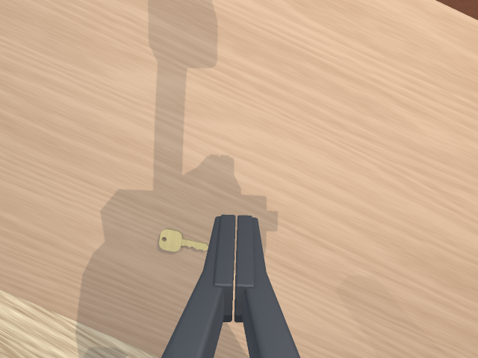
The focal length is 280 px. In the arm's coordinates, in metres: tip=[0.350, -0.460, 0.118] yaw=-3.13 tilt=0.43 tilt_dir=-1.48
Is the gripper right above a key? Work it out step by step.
Key: pixel (178, 241)
Spot straight below the gripper: (241, 191)
Error right in the picture: about -0.052 m
Error up in the picture: about -0.044 m
Picture right, in the arm's axes = (cos(yaw), sin(yaw)) = (cos(-3.13), sin(-3.13)) = (-1.000, -0.012)
Picture up, in the arm's axes = (-sin(yaw), cos(yaw)) = (0.012, -1.000)
Move = error right * picture right + error up * picture up = -0.052 * (-1.000, -0.012) + (-0.044) * (0.012, -1.000) = (0.051, 0.045) m
New position = tip + move = (0.350, -0.460) + (0.051, 0.045) = (0.401, -0.415) m
Length of the move = sqrt(0.051^2 + 0.045^2) = 0.068 m
Lined up (within 0.02 m)? 0.068 >= 0.02, so no
